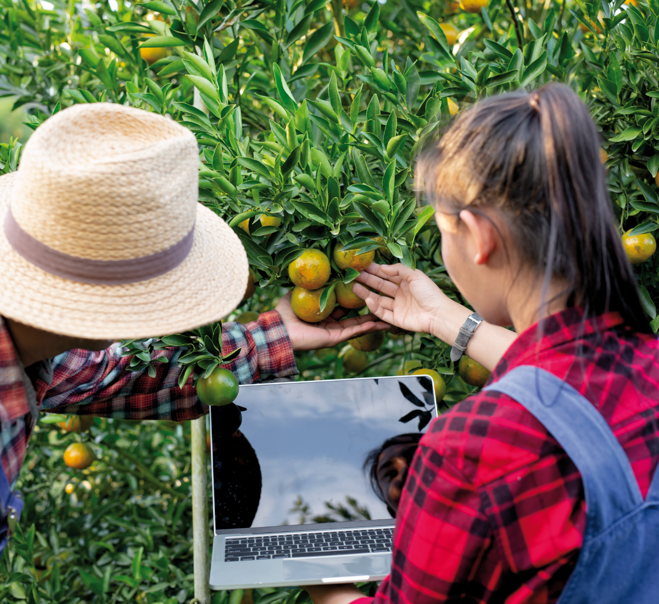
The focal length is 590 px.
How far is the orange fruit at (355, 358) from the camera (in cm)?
173.9
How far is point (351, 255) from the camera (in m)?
1.25
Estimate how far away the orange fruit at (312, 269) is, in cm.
123.1
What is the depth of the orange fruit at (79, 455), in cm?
190.9
